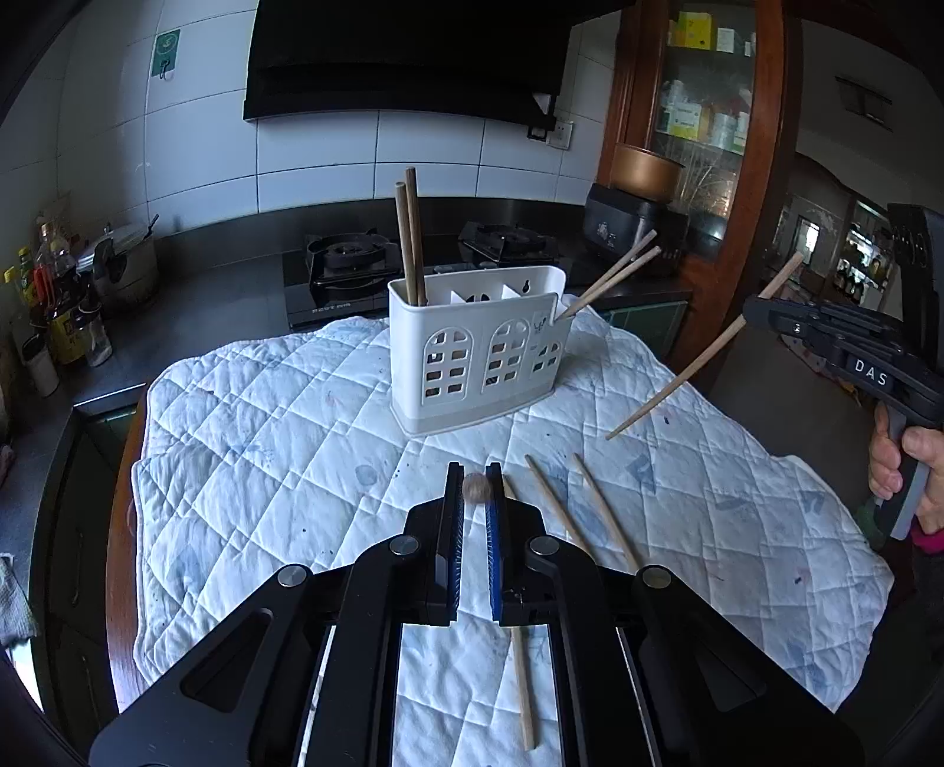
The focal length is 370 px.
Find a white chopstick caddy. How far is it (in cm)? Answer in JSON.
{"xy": [478, 354], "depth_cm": 32.7}
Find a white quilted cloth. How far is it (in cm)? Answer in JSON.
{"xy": [265, 425], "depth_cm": 34.0}
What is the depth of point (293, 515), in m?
0.264
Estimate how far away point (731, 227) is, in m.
0.829
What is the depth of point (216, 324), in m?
0.529
